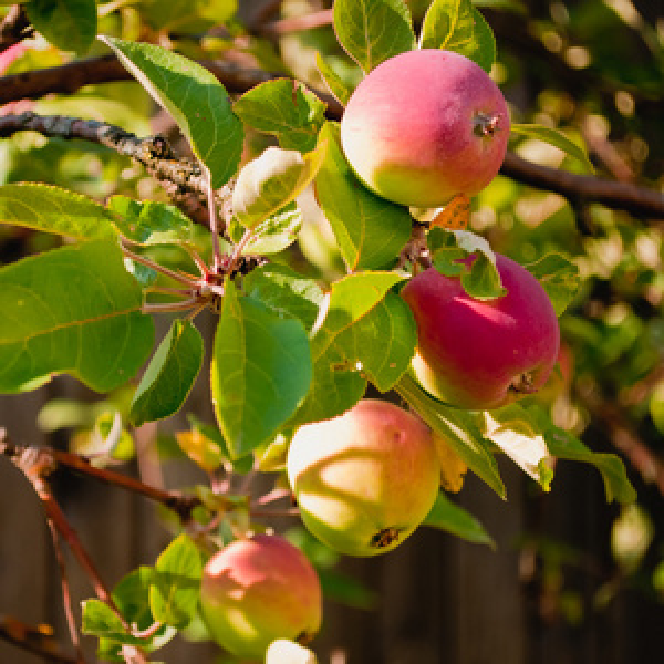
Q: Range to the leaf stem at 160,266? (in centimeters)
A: ~50.0 cm
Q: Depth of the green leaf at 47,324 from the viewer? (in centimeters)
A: ~46.9 cm
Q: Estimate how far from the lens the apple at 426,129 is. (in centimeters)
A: ~48.1 cm
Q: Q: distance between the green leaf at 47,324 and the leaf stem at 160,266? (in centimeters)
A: ~5.2 cm
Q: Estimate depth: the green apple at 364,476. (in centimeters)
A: ~56.4 cm
